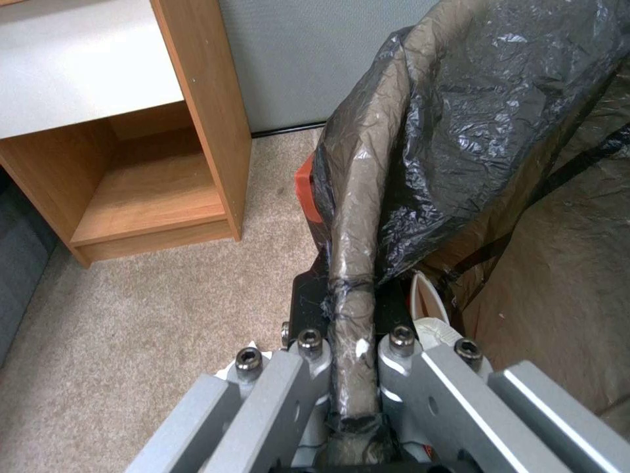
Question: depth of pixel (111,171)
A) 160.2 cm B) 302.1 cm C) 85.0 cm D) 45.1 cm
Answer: C

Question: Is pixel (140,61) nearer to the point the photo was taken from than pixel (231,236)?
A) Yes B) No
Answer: A

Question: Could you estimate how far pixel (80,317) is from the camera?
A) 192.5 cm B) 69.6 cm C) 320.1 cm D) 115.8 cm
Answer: B

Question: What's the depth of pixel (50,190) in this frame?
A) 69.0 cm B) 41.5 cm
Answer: A

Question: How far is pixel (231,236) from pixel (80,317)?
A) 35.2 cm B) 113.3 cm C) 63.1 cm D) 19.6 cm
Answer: A

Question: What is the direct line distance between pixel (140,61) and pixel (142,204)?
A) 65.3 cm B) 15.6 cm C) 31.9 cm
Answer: C

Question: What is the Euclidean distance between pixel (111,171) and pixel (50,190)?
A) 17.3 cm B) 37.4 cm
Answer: A

